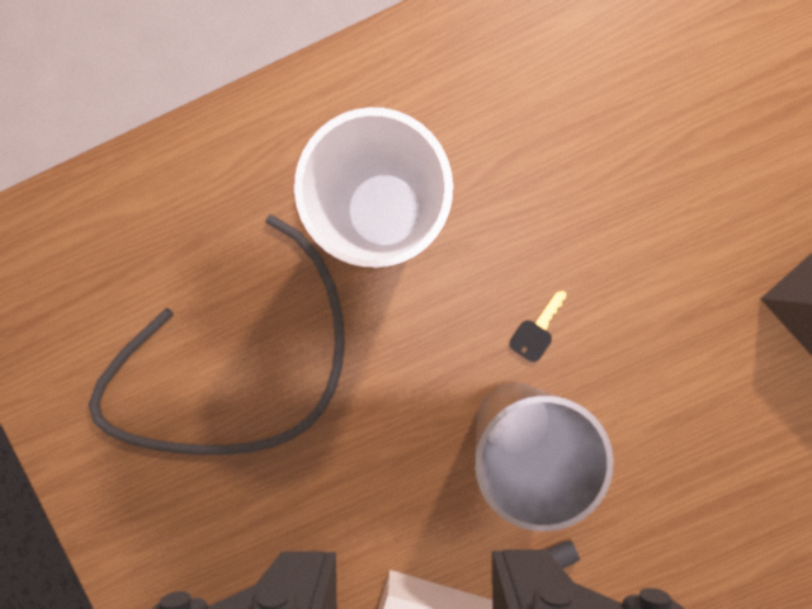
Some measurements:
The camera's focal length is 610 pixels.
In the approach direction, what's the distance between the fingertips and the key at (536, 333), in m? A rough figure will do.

0.27 meters

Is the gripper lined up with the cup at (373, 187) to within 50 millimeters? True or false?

false

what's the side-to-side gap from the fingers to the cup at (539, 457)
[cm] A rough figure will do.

8 centimeters right

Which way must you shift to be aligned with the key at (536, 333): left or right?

right

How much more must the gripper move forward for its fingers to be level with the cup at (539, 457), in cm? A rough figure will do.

25 centimeters

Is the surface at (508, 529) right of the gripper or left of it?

right

